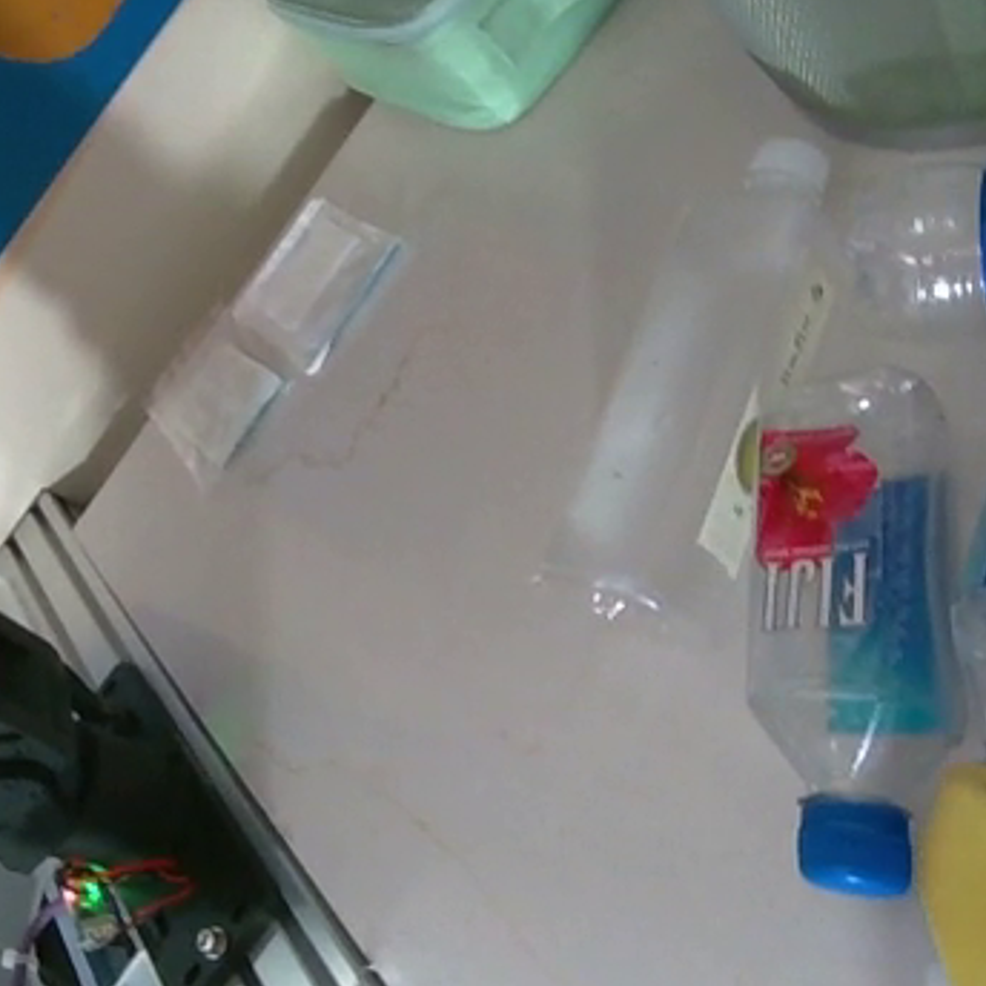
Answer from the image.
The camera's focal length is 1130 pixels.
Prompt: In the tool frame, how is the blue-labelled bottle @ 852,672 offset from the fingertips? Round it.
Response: Right: 14 cm, down: 14 cm, forward: 19 cm.

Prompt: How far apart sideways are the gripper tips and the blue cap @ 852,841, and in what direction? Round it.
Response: Right: 13 cm.

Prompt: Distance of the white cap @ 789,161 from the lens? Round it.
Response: About 45 cm.

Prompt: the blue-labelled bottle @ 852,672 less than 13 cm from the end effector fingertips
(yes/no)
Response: No.

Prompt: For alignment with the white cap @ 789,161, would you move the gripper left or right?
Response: Right.

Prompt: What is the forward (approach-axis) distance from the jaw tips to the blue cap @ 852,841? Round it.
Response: About 16 cm.

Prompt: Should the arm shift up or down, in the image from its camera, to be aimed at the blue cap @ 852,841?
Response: Down.

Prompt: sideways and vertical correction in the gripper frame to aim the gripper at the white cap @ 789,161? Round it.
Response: Right: 17 cm, down: 4 cm.

